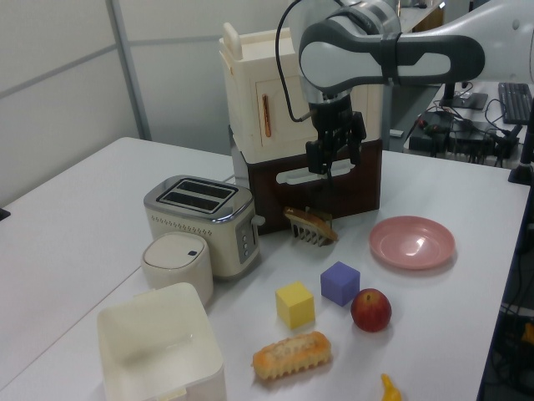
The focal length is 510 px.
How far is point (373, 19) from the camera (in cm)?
74.4
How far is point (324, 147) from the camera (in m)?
0.940
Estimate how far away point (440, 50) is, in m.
0.632
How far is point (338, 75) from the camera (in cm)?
71.5
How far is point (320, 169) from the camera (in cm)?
91.7
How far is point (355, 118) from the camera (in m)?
0.970
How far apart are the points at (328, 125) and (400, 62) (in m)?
0.251
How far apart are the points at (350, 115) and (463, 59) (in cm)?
29.5
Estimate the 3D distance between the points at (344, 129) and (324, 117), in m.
0.068
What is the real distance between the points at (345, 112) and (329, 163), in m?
0.098
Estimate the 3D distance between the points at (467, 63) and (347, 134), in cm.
33.1
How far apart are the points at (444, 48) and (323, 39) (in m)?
0.164
